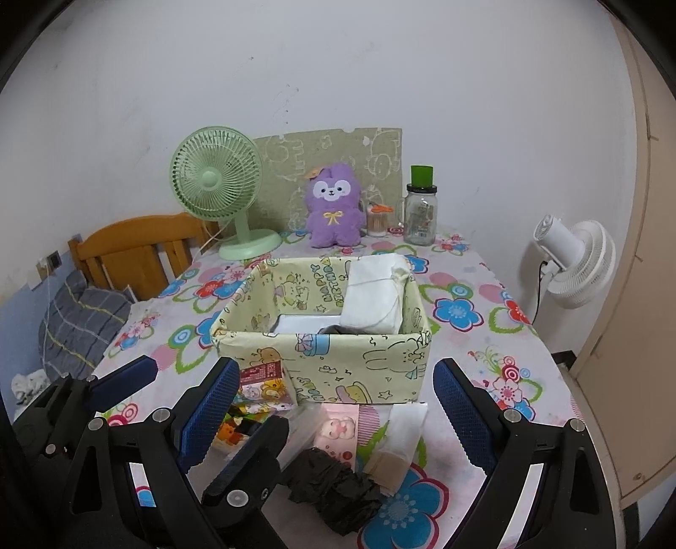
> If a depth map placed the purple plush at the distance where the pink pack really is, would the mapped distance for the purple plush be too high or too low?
too low
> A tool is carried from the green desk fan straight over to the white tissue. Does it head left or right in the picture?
right
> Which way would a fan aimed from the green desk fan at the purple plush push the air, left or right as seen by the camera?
right
